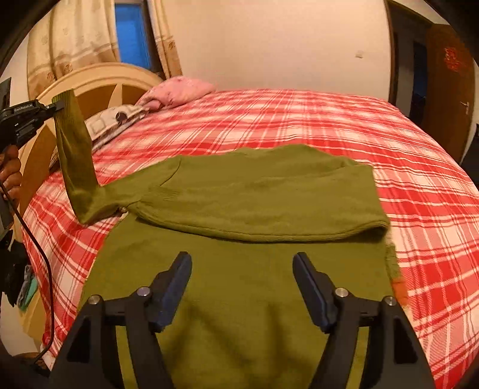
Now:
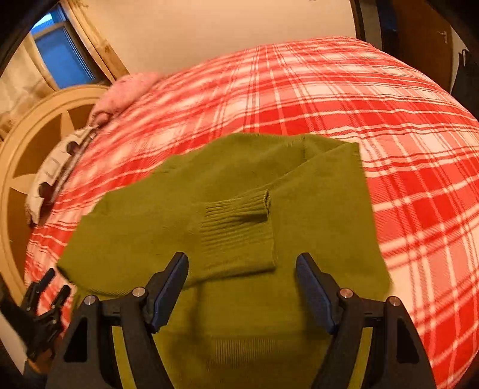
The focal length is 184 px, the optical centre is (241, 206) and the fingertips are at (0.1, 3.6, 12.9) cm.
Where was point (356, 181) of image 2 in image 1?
[368, 186]
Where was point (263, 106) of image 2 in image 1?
[315, 136]
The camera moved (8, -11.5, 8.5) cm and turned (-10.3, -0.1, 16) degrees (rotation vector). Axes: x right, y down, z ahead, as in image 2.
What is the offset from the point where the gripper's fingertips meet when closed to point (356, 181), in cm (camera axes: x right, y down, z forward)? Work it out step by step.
Match in image 1: (368, 186)
Lens distortion: too large to triangulate
Estimated depth ≈ 14.2 cm
Right of the camera ≈ 10.4 cm
Down from the camera ≈ -2.2 cm
Offset = (right, down, depth) − fingertips = (10.4, -2.2, 14.2) − (0.1, 3.6, 12.9) = (10.3, -5.8, 1.3) cm
Would closing now pinch that exact spot? no
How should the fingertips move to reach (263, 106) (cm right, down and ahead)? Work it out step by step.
Match in image 1: (315, 136)
Lens distortion: too large to triangulate
Estimated depth ≈ 28.5 cm
Right of the camera ≈ 3.9 cm
Down from the camera ≈ -17.3 cm
Offset = (right, down, depth) − fingertips = (3.9, -17.3, 28.5) − (0.1, 3.6, 12.9) = (3.8, -20.9, 15.6) cm
Would closing now pinch that exact spot? no
